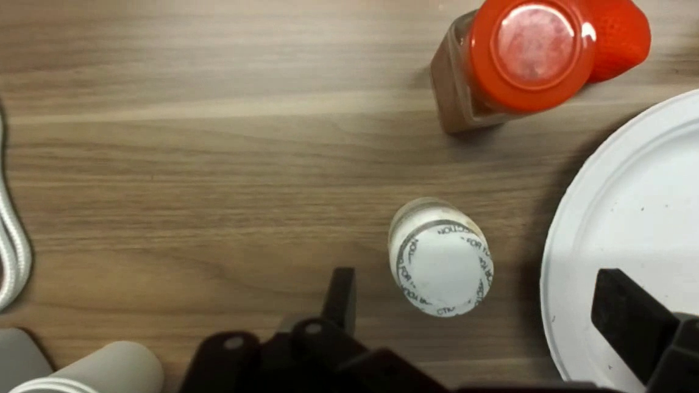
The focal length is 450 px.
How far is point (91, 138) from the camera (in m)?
0.26
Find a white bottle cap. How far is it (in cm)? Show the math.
Location: (440, 253)
Edge pixels: (392, 272), (486, 241)
Size in pixels = √((486 - 392)² + (272 - 241)²) = 99 px
Actual size ≈ 4.1 cm
Depth = focal length × actual size / size in pixels = 450 × 4.1 / 99 = 18.6 cm
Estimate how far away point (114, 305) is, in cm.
26.9
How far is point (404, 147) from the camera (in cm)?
25.8
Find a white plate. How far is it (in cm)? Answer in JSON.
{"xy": [667, 215], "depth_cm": 26.6}
